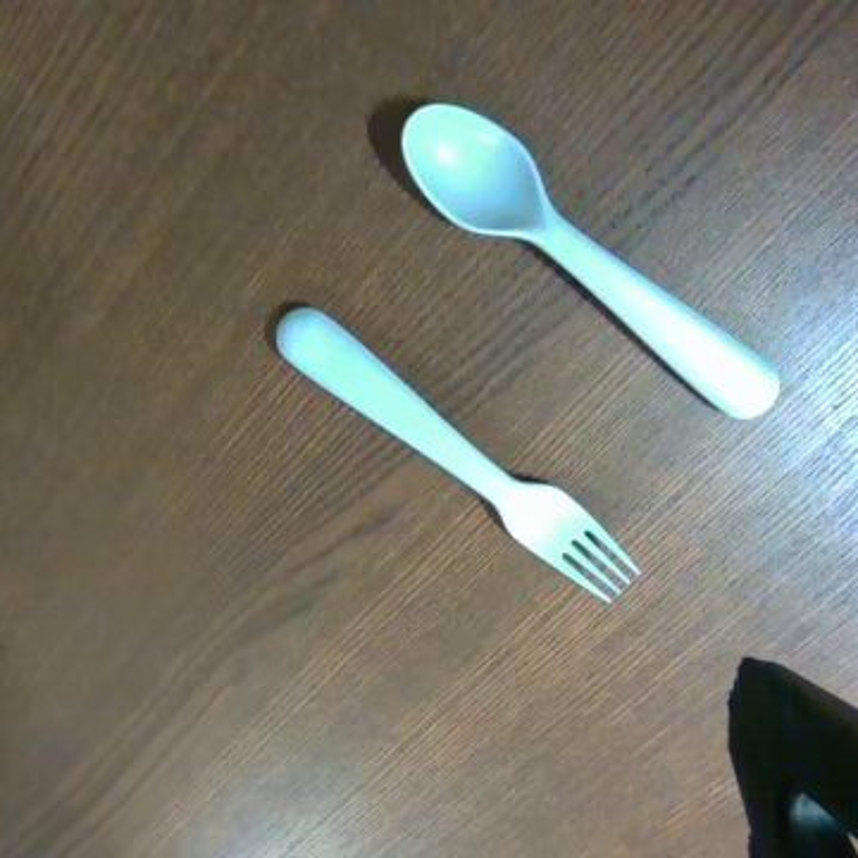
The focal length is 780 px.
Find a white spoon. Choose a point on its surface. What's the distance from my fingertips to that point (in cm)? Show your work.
Where the fingertips would meet: pixel (315, 710), depth ≈ 9.5 cm
White spoon: pixel (470, 163), depth ≈ 25.7 cm
Forward = object depth - fingertip depth = 25.7 - 9.5 = 16.2 cm
Right of the fingertips ≈ 5.1 cm
Down from the fingertips ≈ -12.3 cm
Total distance = √(forward² + right² + down²) = √(16.2² + 5.1² + (-12.3)²) = 21.0 cm
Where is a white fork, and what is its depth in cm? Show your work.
Pixel: (544, 515)
Edge pixels: (282, 322), (629, 582)
Size in pixels = √((629 - 282)² + (582 - 322)²) = 434 px
True size ≈ 16.7 cm
Distance from the camera = focal length · true size / size in pixels = 780 · 16.7 / 434 = 30.0 cm
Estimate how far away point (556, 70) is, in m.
0.26
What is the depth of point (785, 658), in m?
0.30
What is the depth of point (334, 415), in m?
0.29
